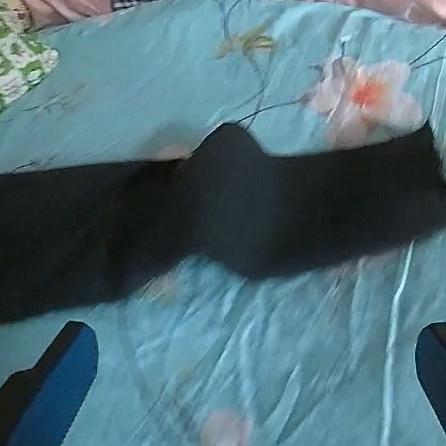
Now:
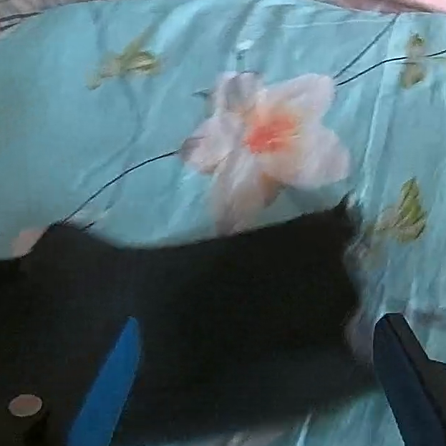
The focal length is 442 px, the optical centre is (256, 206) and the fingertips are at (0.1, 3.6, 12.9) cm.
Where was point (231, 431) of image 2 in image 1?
[358, 256]
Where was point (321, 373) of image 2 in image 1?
[421, 213]
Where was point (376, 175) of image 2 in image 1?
[441, 119]
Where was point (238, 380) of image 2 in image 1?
[363, 221]
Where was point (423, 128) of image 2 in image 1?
out of view
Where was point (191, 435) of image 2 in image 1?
[328, 263]
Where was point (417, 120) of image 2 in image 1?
out of view
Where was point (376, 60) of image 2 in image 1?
[437, 56]
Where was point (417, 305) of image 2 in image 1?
out of view
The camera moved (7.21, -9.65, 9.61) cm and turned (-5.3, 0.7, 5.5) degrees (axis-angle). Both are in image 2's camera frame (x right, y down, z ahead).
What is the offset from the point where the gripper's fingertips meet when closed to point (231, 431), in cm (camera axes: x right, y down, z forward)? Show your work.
In image 1: (358, 256)
Lens distortion: too large to triangulate
Depth: about 16.9 cm
Right of the camera: about -1.0 cm
Down from the camera: about 9.5 cm
Offset = (right, down, depth) - fingertips = (-1.0, 9.5, 16.9) - (0.1, 3.6, 12.9) = (-1.1, 5.9, 4.0) cm
Between the fingers? no
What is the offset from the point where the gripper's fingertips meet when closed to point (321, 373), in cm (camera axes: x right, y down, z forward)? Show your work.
In image 1: (421, 213)
Lens distortion: significant, but it mostly cancels in the depth
Without the rotation = (421, 213) rotated by (5.3, -0.7, -5.5) degrees = (414, 157)
Parallax in y = 157 - 373 = -216 px
Pixels from centre = 157 - 206 = -49 px
Depth = (focal length * move down - pixels from centre * move ahead) / parallax = (442 * (-9.65) - (-49) * 9.61) / (-216) = (-4265.3 - (-470.89)) / (-216) = -3794.41 / (-216) = 17.6 cm
Right of the camera: about 2.8 cm
Down from the camera: about 7.1 cm
Offset = (right, down, depth) - fingertips = (2.8, 7.1, 17.6) - (0.1, 3.6, 12.9) = (2.7, 3.5, 4.7) cm
Between the fingers? no
